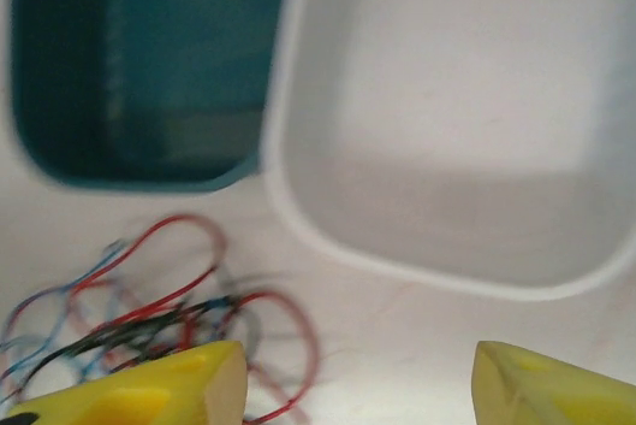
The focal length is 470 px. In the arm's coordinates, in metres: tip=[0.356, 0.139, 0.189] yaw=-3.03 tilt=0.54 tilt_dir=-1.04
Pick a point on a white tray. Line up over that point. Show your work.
White tray: at (488, 75)
Spot straight below the gripper: (419, 280)
Gap right in the image ~ 0.030 m
Gap up in the image ~ 0.101 m
Image right, in the arm's axes = (cos(yaw), sin(yaw)) = (cos(-3.03), sin(-3.03)) = (-0.994, -0.111)
Image up, in the arm's axes = (-sin(yaw), cos(yaw)) = (0.111, -0.994)
Move = gap right * image right + gap up * image up = 0.030 * (-0.994, -0.111) + 0.101 * (0.111, -0.994) = (-0.019, -0.104) m
Goal = tip + move = (0.356, 0.139) + (-0.019, -0.104) = (0.337, 0.035) m
Distance to move = sqrt((-0.019)**2 + (-0.104)**2) = 0.106 m
Lined up before moving (within 0.02 m)? 0.106 >= 0.02, so no
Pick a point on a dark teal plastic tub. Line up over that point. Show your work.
Dark teal plastic tub: at (146, 9)
Spot straight below the gripper: (419, 280)
Gap right in the image ~ -0.183 m
Gap up in the image ~ 0.157 m
Image right, in the arm's axes = (cos(yaw), sin(yaw)) = (cos(-3.03), sin(-3.03)) = (-0.994, -0.111)
Image up, in the arm's axes = (-sin(yaw), cos(yaw)) = (0.111, -0.994)
Move = gap right * image right + gap up * image up = -0.183 * (-0.994, -0.111) + 0.157 * (0.111, -0.994) = (0.199, -0.136) m
Goal = tip + move = (0.356, 0.139) + (0.199, -0.136) = (0.555, 0.003) m
Distance to move = sqrt(0.199**2 + (-0.136)**2) = 0.241 m
Lined up before moving (within 0.02 m)? 0.241 >= 0.02, so no
